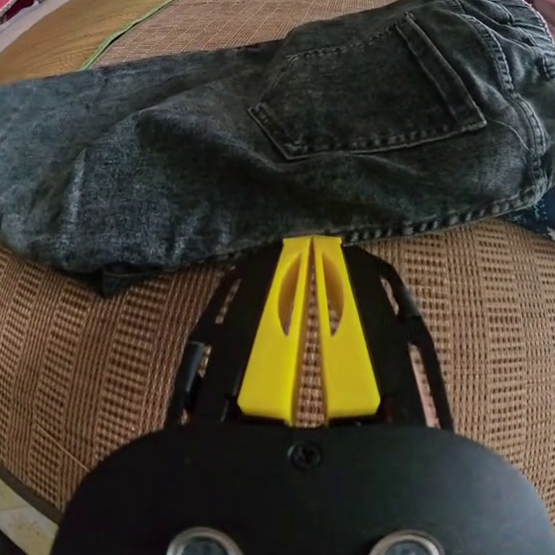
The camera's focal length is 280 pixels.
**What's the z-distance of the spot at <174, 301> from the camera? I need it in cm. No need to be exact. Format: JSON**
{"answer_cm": 29}

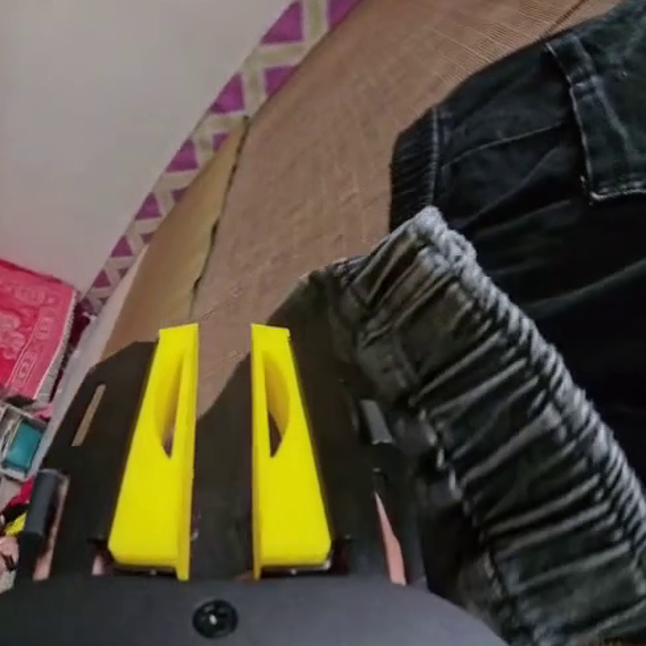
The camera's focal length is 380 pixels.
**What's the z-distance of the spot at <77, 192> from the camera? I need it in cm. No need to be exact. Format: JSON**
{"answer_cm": 251}

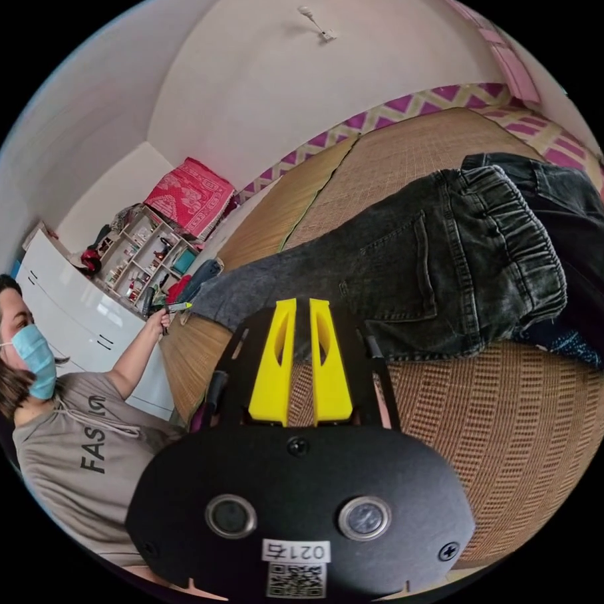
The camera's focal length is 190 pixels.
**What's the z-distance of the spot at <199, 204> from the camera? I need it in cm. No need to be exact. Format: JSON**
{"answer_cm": 303}

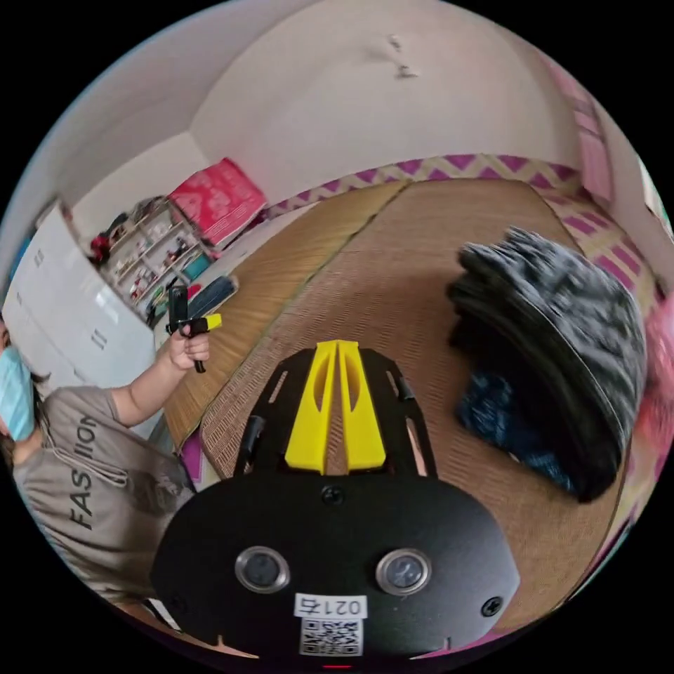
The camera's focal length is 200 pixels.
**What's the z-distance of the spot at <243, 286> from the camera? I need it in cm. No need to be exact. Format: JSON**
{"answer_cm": 139}

